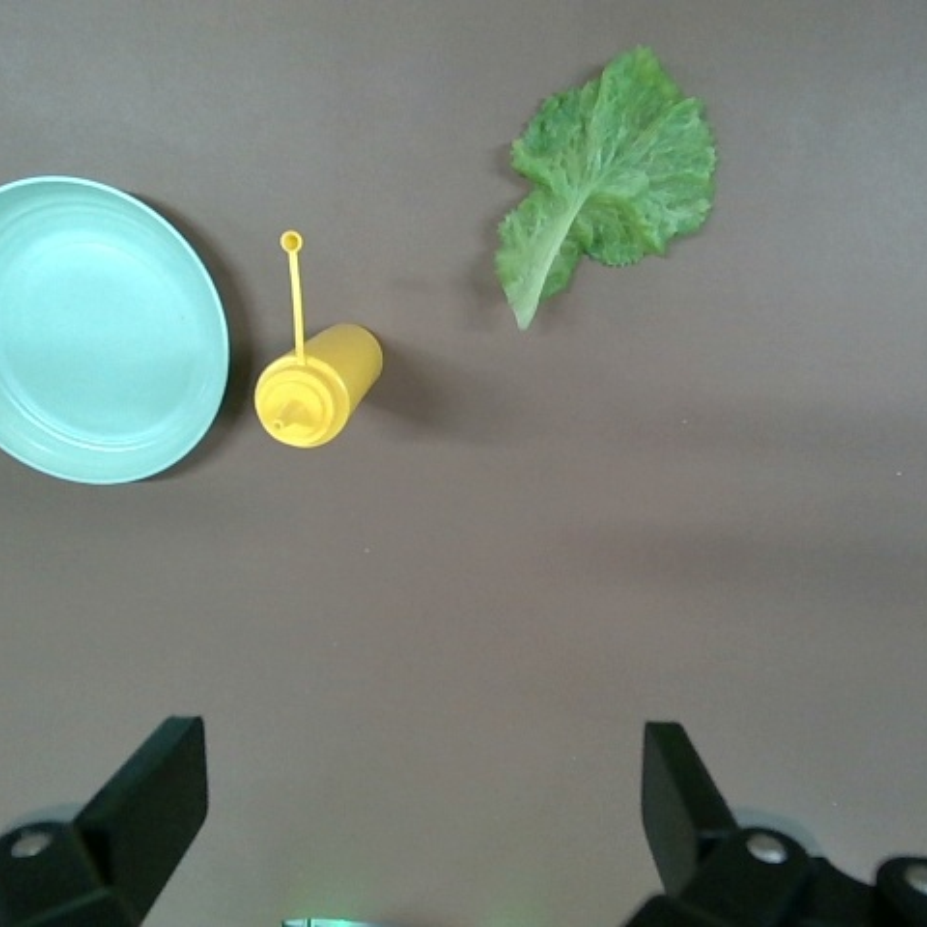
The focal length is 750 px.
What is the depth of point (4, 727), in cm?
60.4
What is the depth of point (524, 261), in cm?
45.2
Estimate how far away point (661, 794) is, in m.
0.13
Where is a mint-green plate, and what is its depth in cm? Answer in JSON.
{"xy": [78, 323], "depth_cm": 50.0}
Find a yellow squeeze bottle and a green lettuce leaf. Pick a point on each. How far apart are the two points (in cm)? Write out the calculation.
Yellow squeeze bottle: at (309, 391), depth ≈ 36.1 cm
Green lettuce leaf: at (615, 153), depth ≈ 44.7 cm
Offset across the image ≈ 22.2 cm
Depth offset = 44.7 − 36.1 = 8.6 cm
Total distance = √(offset across the image² + depth offset²) = √(22.2² + 8.6²) = 23.8 cm
